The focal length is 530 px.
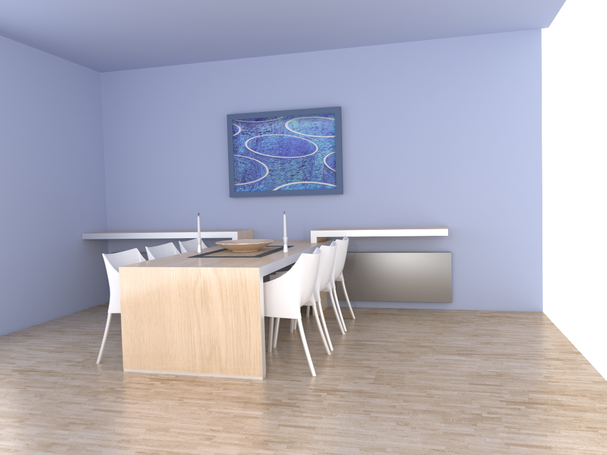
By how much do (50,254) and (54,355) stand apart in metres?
1.62

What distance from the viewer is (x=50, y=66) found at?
535cm

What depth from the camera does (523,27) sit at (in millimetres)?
4913

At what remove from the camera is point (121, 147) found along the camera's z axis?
6.13 meters

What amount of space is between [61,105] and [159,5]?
202 centimetres

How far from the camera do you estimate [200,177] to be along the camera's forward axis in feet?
19.4

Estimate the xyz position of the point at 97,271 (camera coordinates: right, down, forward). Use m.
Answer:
(-2.37, 0.51, 6.04)

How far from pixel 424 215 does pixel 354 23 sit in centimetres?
196

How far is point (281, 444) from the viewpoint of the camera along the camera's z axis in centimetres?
245

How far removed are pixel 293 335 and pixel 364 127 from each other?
7.52 feet

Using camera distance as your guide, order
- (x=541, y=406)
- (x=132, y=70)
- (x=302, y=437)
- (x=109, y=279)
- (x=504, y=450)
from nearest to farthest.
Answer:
1. (x=504, y=450)
2. (x=302, y=437)
3. (x=541, y=406)
4. (x=109, y=279)
5. (x=132, y=70)

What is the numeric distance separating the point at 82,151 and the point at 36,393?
3.30 metres

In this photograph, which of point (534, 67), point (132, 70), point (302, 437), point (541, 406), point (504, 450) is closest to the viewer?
point (504, 450)

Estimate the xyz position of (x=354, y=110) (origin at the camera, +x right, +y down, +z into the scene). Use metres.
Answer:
(0.53, -1.21, 5.44)

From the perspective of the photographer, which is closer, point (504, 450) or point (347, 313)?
point (504, 450)

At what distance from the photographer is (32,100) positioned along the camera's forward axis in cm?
510

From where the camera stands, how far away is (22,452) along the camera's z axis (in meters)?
2.43

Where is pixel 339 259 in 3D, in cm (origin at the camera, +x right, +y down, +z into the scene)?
(32, 28, 463)

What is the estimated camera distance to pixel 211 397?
10.0 feet

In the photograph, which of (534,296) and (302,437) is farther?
(534,296)

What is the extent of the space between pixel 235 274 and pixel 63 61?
365cm

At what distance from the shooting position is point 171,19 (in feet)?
14.6

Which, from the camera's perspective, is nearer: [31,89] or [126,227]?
[31,89]
